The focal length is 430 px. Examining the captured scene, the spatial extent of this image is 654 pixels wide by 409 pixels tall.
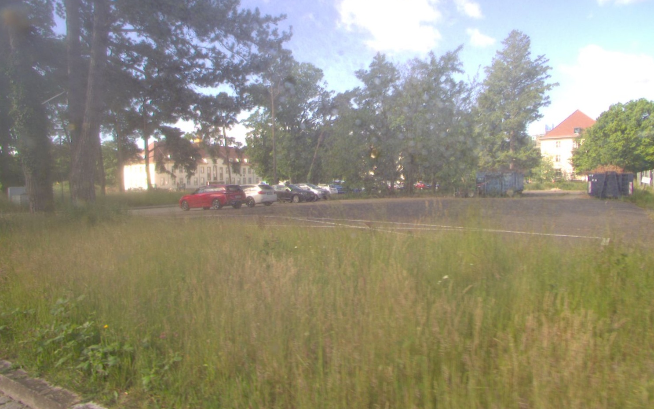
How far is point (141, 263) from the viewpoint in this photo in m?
4.99

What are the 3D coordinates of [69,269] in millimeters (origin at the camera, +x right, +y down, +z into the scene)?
(-2824, 679, 4847)

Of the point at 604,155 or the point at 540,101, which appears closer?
the point at 604,155

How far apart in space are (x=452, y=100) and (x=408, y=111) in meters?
3.68

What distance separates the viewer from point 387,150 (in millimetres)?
33162

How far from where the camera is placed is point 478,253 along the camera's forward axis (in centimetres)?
482

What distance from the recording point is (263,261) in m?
5.43

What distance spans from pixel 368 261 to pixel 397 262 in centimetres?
38

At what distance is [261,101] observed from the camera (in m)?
20.1

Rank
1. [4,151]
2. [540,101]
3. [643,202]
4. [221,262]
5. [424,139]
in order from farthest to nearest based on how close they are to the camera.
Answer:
1. [540,101]
2. [4,151]
3. [424,139]
4. [643,202]
5. [221,262]

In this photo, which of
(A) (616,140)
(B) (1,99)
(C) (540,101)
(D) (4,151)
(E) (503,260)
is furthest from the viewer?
(C) (540,101)

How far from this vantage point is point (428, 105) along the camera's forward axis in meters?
33.4

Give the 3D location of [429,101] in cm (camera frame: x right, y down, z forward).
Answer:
(706, -674, 2914)

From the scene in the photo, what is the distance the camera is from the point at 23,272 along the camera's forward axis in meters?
5.24

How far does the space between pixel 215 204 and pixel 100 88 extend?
1067 centimetres

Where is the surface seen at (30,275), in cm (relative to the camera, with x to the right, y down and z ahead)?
(-331, 76, 494)

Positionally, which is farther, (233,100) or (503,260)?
(233,100)

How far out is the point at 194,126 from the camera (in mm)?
21097

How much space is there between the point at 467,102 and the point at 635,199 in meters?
11.8

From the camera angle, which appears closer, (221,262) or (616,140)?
(221,262)

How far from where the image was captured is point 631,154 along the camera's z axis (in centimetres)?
6671

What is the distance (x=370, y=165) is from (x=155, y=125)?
22.3m

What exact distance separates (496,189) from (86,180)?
25.1 meters
